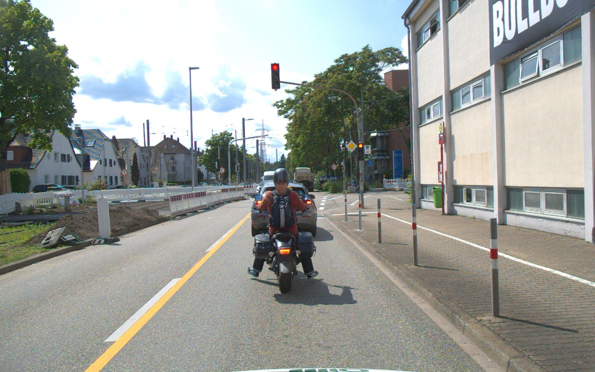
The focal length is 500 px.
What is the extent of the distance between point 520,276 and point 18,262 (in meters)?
9.01

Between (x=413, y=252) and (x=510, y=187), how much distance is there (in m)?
5.58

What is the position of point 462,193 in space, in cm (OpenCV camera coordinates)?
(577, 38, 1808)

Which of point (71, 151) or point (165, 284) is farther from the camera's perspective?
point (71, 151)

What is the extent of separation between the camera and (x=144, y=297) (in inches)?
259

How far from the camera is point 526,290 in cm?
607

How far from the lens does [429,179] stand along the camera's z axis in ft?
68.6

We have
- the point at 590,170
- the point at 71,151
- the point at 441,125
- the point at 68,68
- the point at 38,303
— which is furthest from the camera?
the point at 71,151

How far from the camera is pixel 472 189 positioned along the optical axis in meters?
16.4

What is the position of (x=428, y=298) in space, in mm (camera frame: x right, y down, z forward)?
(1600, 1398, 6344)

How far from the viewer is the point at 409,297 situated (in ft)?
21.5

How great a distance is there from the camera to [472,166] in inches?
637

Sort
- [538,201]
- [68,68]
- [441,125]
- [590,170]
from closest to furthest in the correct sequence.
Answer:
[590,170] → [538,201] → [441,125] → [68,68]

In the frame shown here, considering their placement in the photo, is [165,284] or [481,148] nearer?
[165,284]

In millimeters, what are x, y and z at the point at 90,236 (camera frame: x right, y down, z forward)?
(-5839, 1411, 13787)

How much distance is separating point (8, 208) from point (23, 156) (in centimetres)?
3810

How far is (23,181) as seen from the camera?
43.8m

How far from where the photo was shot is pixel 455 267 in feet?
25.6

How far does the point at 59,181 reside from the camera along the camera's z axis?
6477 centimetres

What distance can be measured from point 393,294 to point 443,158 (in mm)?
13054

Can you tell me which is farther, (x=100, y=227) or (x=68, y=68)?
(x=68, y=68)

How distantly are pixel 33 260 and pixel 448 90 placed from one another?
14.2m

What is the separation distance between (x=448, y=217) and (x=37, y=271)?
495 inches
